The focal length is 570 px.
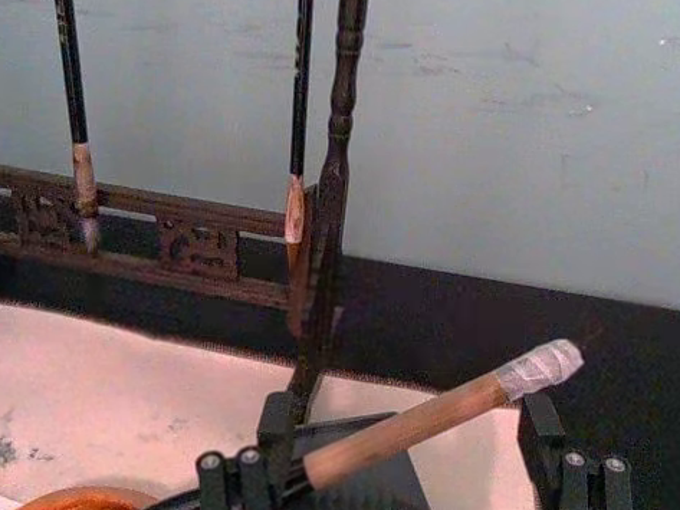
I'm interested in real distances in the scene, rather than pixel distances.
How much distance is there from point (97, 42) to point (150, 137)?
8.4 cm

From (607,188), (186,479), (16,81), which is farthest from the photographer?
(16,81)

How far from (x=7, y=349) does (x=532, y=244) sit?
15.05 inches

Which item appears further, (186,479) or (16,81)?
(16,81)

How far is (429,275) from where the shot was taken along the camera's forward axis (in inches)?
18.71

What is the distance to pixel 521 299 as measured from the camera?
44.9 centimetres

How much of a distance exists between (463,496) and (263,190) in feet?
0.993

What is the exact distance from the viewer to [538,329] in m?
0.415

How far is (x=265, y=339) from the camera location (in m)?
0.383

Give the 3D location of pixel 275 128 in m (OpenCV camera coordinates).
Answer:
(-0.052, -0.104, 0.464)

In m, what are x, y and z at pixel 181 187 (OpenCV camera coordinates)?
(-0.140, -0.060, 0.513)

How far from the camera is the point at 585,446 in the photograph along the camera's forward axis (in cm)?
31.9

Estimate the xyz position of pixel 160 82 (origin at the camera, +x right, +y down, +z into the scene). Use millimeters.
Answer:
(-146, -141, 468)

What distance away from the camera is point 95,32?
461 millimetres

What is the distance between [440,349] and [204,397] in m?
0.157

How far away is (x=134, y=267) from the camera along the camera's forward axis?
1.138ft

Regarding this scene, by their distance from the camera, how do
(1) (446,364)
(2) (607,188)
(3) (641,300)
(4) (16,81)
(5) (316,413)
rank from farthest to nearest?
(4) (16,81) → (3) (641,300) → (2) (607,188) → (1) (446,364) → (5) (316,413)

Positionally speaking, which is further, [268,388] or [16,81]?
[16,81]

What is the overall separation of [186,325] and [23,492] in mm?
133

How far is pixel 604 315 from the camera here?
43.4 centimetres

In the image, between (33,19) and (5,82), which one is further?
(5,82)

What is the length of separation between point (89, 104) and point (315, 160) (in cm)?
20.1

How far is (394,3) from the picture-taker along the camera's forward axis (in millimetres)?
397
